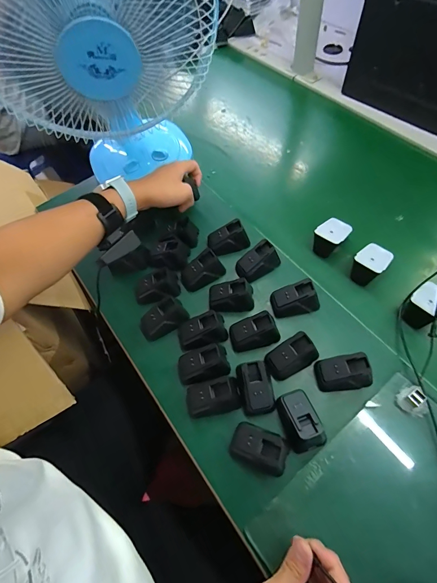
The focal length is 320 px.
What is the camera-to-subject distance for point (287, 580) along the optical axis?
0.933 feet

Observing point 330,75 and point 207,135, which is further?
point 330,75

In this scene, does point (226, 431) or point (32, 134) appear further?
point (32, 134)

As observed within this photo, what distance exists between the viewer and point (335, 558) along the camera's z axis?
0.284 metres

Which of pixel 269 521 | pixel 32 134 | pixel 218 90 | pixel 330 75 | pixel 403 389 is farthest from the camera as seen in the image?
pixel 32 134

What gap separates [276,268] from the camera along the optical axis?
1.734ft

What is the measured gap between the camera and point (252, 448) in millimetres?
373

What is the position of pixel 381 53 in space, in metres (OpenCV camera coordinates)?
(0.327, -0.474, 0.635)

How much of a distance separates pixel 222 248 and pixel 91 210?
212mm

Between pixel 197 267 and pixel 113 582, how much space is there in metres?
0.399

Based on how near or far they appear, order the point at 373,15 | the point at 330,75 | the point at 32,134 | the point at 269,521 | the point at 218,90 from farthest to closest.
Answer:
the point at 32,134, the point at 218,90, the point at 330,75, the point at 373,15, the point at 269,521

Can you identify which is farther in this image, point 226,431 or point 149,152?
point 149,152

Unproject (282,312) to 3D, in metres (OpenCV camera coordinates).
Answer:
(0.095, 0.031, 0.473)

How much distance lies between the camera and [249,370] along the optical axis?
1.374ft

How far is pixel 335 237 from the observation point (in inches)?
20.07

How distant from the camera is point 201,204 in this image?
625 millimetres

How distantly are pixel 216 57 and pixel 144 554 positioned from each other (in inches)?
45.16

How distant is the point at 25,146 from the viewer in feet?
3.988

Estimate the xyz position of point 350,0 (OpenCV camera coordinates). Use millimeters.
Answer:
(354, -780, 853)

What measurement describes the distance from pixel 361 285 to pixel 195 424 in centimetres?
32.6

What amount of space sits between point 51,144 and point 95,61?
1034 mm

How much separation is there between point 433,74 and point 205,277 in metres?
0.585

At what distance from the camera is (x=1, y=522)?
0.874 ft
